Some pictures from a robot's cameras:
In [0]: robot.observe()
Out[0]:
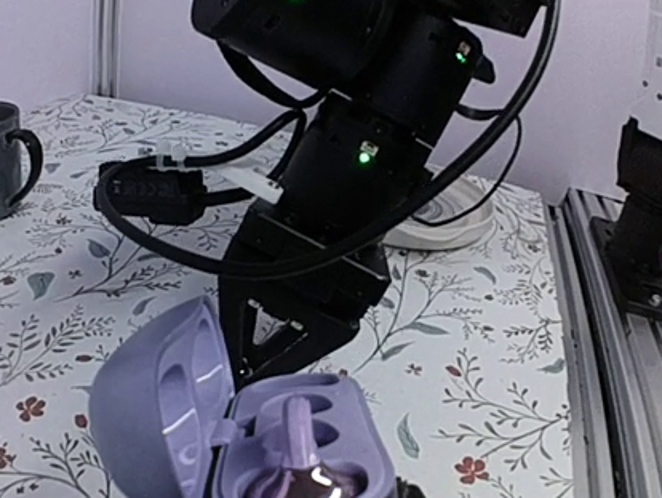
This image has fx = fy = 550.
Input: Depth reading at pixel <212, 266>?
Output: Somewhere near 22.1 cm.
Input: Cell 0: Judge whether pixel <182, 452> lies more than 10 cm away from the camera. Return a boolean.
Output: false
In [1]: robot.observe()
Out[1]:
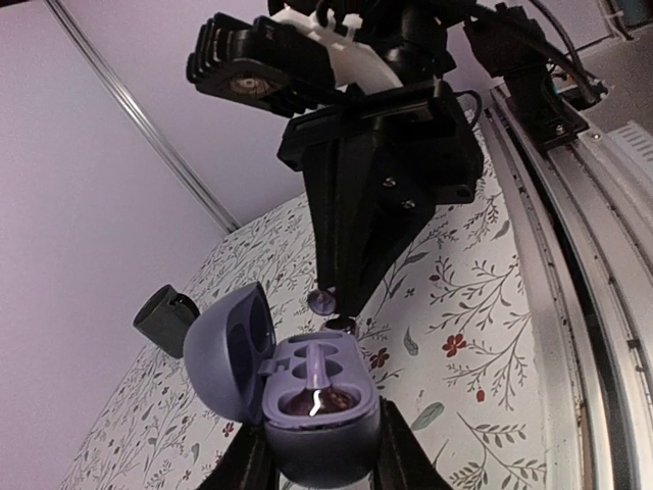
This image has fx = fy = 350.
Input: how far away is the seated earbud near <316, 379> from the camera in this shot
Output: The camera is 7.7 cm from the seated earbud near <316, 379>.
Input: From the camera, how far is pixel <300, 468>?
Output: Maybe 6.5 cm.
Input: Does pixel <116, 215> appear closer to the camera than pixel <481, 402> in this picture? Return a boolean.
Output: false
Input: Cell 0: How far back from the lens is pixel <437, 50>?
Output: 20.9 cm from the camera.
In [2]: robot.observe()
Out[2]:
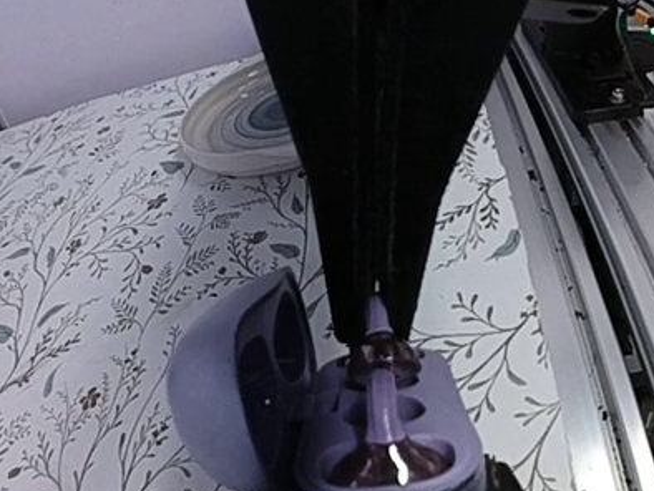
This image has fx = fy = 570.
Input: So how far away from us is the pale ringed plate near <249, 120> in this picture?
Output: Approximately 46.3 cm.
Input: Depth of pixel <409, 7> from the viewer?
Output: Estimated at 7.4 cm.
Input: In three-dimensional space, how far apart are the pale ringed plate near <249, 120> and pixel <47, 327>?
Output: I get 23.2 cm.
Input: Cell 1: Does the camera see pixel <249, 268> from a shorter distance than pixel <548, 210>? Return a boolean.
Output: false
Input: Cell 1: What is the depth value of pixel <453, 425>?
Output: The depth is 17.9 cm.
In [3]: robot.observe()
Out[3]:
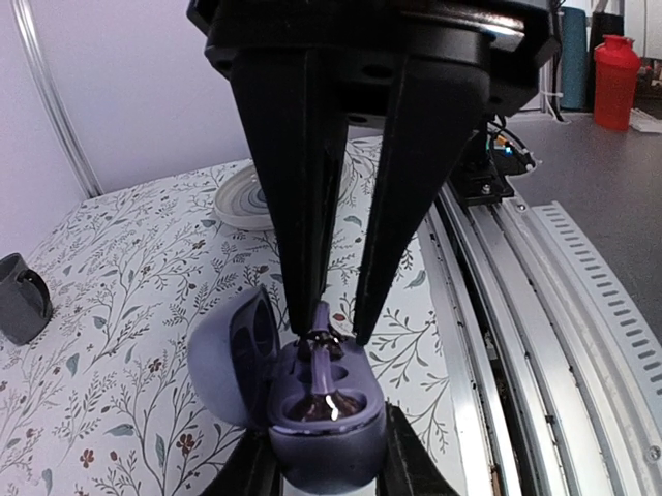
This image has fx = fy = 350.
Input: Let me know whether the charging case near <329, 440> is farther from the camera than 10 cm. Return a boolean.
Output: false
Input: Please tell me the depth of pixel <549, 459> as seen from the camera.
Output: Roughly 15.3 cm.
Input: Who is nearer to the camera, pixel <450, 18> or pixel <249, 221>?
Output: Pixel <450, 18>, by the look of it.
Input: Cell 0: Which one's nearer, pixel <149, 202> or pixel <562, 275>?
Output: Pixel <149, 202> is nearer.
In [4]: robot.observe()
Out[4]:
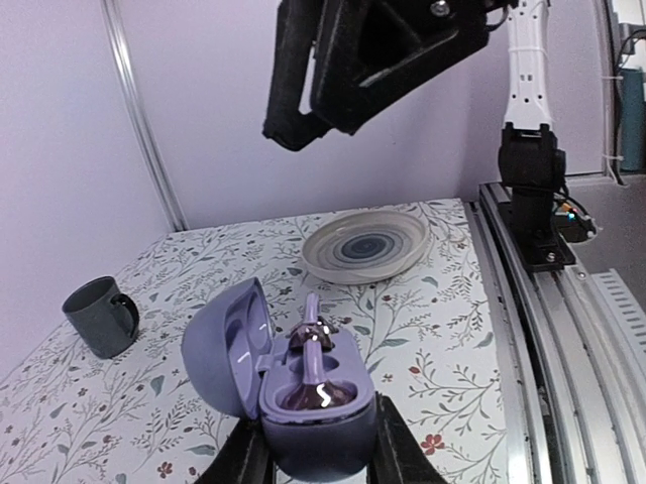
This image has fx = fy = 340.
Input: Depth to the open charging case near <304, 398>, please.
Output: Somewhere near 6.9 cm.
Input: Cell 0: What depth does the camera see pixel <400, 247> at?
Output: Depth: 46.4 cm.
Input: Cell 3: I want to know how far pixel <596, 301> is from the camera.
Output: It's 22.7 cm away.
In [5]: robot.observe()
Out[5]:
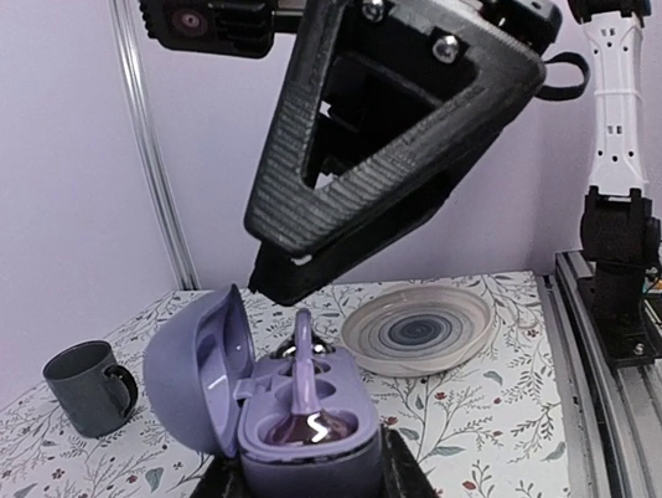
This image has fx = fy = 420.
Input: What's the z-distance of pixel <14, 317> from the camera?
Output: Estimated at 51.6 cm.
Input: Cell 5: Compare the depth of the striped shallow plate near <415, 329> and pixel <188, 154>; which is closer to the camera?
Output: Should be the striped shallow plate near <415, 329>.
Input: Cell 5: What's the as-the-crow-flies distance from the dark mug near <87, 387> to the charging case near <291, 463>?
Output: approx 42.3 cm
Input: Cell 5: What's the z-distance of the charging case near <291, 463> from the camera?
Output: Its depth is about 6.3 cm.
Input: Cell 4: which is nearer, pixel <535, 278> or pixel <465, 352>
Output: Pixel <465, 352> sits closer.
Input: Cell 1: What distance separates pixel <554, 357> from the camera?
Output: Its depth is about 16.9 cm.
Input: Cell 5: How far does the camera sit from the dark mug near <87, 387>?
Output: I'd estimate 38.3 cm.
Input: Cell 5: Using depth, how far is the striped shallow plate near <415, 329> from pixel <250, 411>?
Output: Roughly 44.6 cm.
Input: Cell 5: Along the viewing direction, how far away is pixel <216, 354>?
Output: About 8.2 cm.
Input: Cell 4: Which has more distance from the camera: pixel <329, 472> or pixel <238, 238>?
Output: The farther one is pixel <238, 238>.
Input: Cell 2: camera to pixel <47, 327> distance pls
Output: Roughly 34.9 cm.
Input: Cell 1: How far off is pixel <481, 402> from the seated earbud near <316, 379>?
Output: 15.5 cm
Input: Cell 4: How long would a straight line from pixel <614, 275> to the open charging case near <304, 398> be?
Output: Somewhere around 41.7 cm.
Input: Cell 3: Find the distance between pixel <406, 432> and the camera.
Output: Somewhere near 7.6 cm.
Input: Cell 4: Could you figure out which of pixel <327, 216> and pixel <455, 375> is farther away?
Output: I'd go with pixel <327, 216>.
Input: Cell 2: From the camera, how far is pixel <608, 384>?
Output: 21.5 cm or so.
